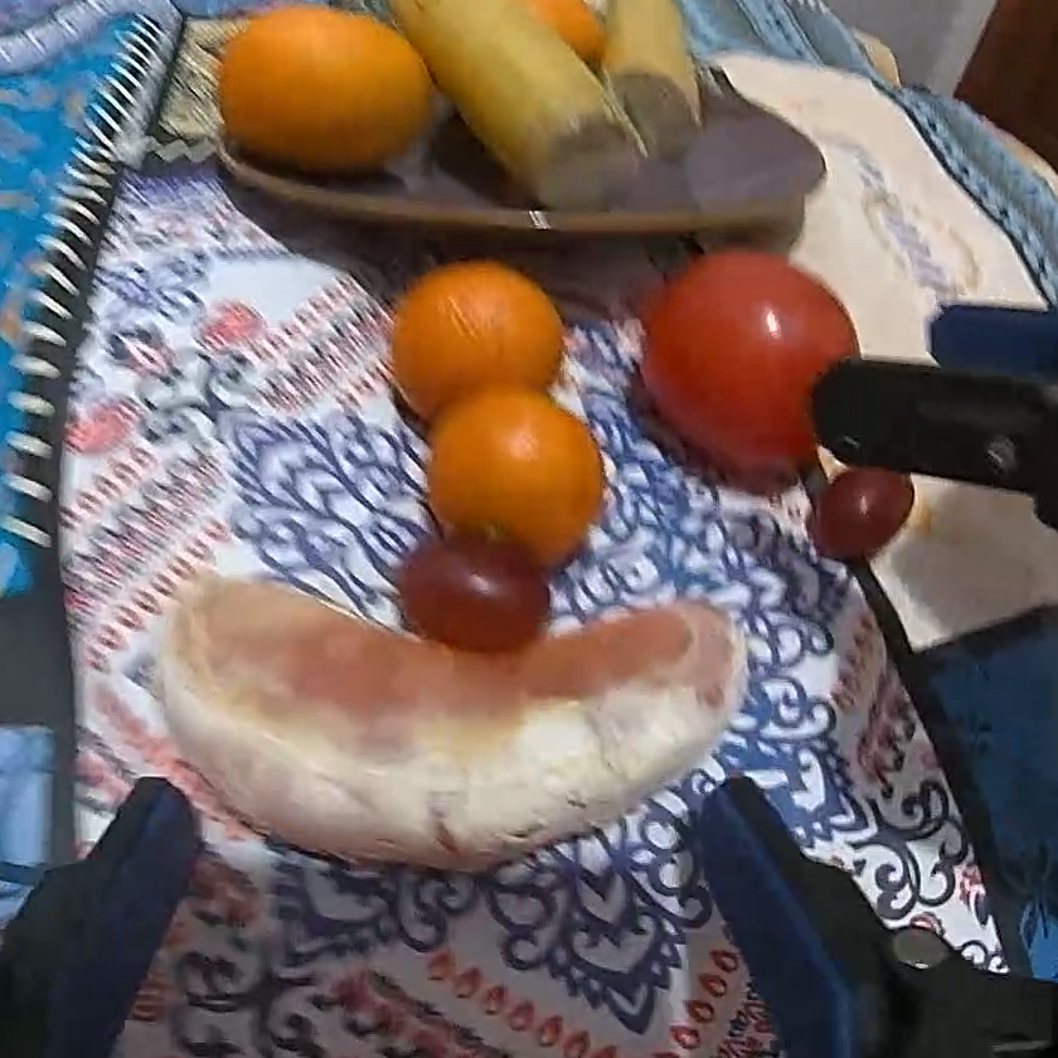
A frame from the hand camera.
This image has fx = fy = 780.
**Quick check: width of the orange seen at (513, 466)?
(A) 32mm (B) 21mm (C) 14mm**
A

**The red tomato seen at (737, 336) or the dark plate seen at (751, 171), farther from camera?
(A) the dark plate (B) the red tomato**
A

